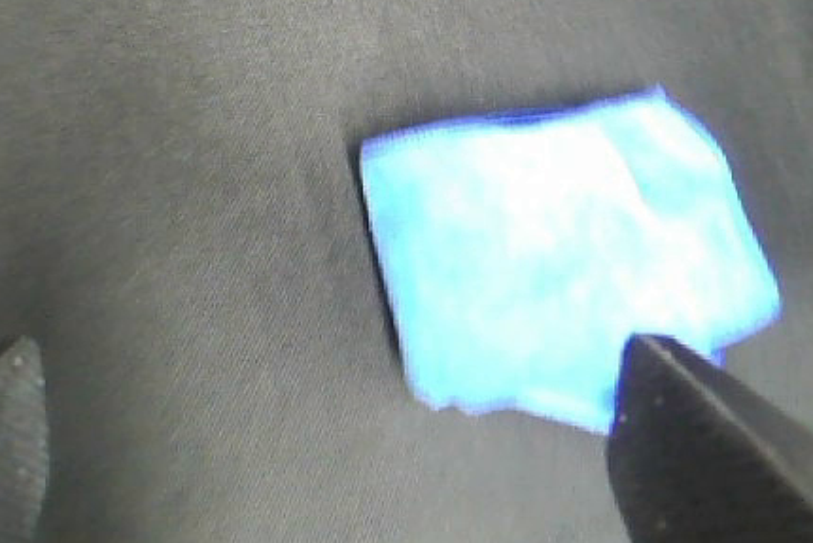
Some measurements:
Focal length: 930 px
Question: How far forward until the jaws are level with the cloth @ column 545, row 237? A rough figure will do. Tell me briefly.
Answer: The approach-axis offset between the TCP and the cloth @ column 545, row 237 is 9 inches.

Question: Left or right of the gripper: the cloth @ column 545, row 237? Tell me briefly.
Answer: The cloth @ column 545, row 237 is positioned to the gripper's right.

